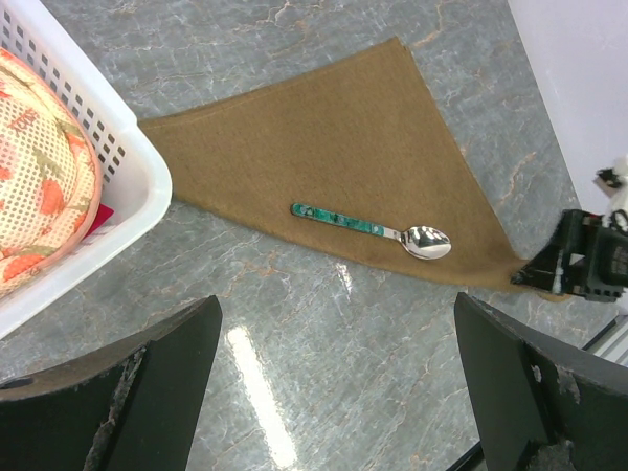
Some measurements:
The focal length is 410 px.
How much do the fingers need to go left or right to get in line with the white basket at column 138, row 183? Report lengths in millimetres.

Roughly 139 mm left.

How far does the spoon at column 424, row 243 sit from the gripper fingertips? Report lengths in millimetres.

About 373 mm straight-line.

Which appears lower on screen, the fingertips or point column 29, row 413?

Point column 29, row 413 is lower in the photo.

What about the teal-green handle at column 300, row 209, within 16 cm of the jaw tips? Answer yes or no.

No

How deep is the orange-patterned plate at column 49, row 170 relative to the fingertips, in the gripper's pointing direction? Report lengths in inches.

Still 5.1 in.

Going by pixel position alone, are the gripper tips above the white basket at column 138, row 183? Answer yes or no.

No.

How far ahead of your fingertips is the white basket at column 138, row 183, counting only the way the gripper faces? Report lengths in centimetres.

13.9 cm more.

